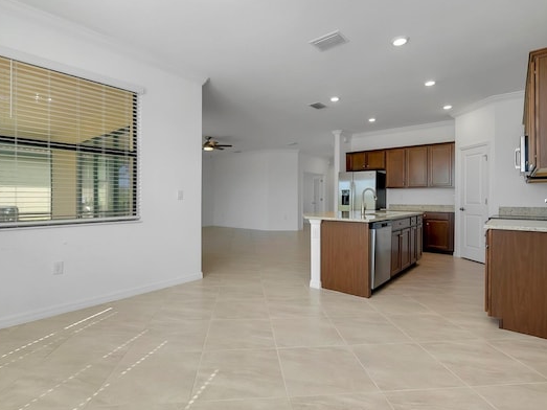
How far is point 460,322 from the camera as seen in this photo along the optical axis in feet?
9.30

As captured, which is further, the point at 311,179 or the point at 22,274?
the point at 311,179

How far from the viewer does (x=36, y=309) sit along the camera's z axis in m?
2.77

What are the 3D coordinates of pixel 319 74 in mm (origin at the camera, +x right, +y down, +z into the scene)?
(605, -1718, 4031)

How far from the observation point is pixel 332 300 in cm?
341

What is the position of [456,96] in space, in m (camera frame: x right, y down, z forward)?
(2.91, -1.72, 4.90)

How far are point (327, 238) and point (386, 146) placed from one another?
4.31m

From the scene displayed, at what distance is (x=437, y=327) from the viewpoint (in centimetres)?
271

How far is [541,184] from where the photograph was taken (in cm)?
458

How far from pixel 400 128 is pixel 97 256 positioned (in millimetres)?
6432

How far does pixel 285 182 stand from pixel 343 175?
3280mm

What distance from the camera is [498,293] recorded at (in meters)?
2.68

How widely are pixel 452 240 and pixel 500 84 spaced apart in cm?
292

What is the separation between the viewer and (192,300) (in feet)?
11.0

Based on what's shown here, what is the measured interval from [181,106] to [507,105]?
4987 mm

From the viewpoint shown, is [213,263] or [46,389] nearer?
[46,389]

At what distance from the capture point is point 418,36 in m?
3.08

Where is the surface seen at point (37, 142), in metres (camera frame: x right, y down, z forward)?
(-2.18, -0.57, 2.78)

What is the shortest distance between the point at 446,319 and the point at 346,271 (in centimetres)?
109

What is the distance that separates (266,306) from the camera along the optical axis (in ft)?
10.5

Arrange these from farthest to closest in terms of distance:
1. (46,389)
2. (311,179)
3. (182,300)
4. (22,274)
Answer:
(311,179)
(182,300)
(22,274)
(46,389)

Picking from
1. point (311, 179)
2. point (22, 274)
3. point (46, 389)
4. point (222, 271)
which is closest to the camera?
point (46, 389)

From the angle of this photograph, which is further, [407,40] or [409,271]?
[409,271]
